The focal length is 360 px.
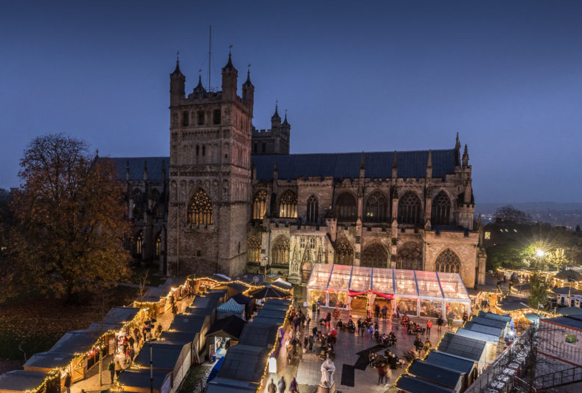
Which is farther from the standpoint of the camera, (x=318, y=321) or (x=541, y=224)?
(x=541, y=224)

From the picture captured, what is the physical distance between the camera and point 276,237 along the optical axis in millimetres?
37666

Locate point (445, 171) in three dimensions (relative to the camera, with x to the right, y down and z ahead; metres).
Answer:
(15.48, -2.55, 38.64)

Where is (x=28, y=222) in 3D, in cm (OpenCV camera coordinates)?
(-1895, 188, 2470)

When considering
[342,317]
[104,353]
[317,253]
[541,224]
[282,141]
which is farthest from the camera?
[541,224]

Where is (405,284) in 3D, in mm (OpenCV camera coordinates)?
(8316, 6517, 27815)

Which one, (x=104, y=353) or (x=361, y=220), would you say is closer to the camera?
(x=104, y=353)

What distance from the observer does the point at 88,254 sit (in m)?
24.2

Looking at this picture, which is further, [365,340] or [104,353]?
[365,340]

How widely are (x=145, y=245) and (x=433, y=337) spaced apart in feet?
102

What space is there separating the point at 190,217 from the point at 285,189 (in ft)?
36.0

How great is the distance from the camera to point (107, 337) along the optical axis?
1827 centimetres

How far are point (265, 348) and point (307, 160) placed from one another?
28.5m

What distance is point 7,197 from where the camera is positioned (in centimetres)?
6711

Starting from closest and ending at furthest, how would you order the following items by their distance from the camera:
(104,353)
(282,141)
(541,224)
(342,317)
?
(104,353) < (342,317) < (282,141) < (541,224)

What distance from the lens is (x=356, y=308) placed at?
28114 mm

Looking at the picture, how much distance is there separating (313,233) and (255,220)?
7.44 m

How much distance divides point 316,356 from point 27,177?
22708 mm

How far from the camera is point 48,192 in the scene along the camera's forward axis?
2442 centimetres

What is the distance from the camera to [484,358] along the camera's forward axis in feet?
62.8

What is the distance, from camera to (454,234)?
33.8 metres

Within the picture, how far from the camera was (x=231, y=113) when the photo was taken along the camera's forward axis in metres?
34.3

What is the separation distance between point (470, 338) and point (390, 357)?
4.04 meters
